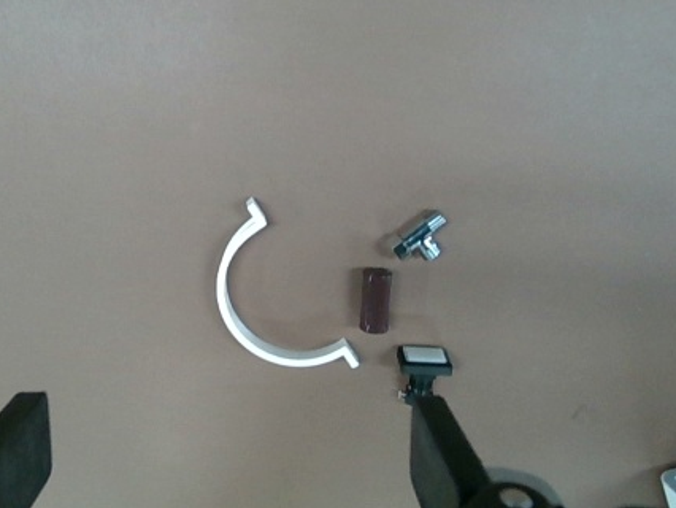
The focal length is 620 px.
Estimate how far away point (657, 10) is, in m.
0.57
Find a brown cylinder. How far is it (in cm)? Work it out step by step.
Location: (375, 316)
Edges: (374, 332), (377, 269)
Size in the image = sqrt((377 - 374)**2 + (332 - 269)**2) = 63 px
Real size ~ 6.3 cm
Depth = focal length * real size / size in the image = 620 * 6.3 / 63 = 62.0 cm
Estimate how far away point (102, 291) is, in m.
0.64
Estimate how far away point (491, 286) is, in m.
0.62
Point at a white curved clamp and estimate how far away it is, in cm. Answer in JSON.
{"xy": [265, 350], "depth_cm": 62.5}
